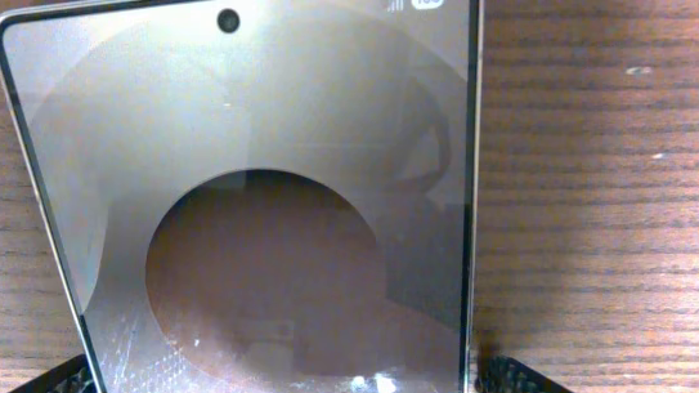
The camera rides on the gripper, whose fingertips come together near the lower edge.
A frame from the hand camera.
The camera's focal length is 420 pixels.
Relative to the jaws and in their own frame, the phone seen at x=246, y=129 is 0.8 centimetres left, 5.6 centimetres up and 0.2 centimetres forward.
